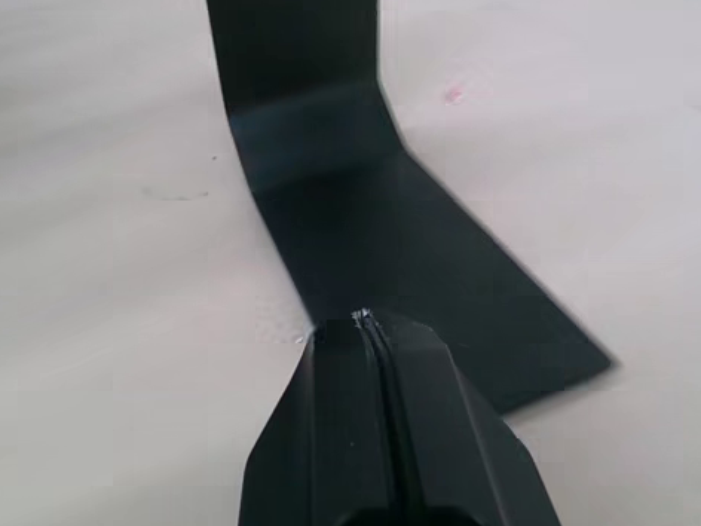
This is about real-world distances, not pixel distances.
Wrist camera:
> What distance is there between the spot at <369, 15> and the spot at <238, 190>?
roughly 6.6 cm
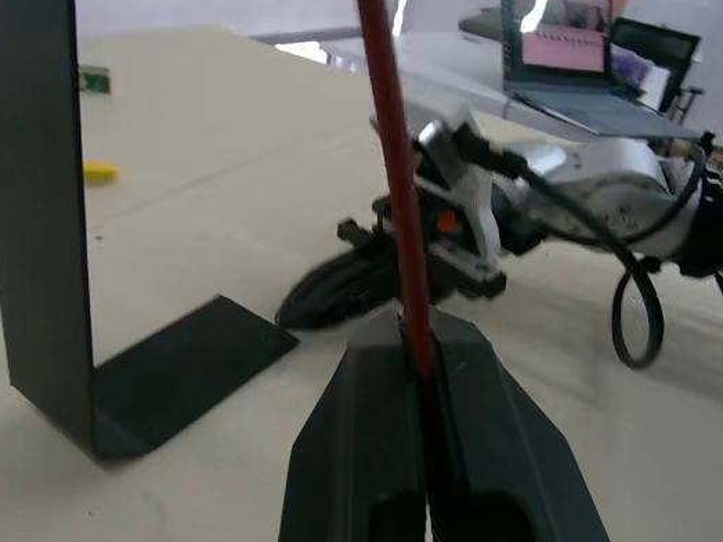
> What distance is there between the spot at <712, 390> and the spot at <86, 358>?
roughly 33.4 cm
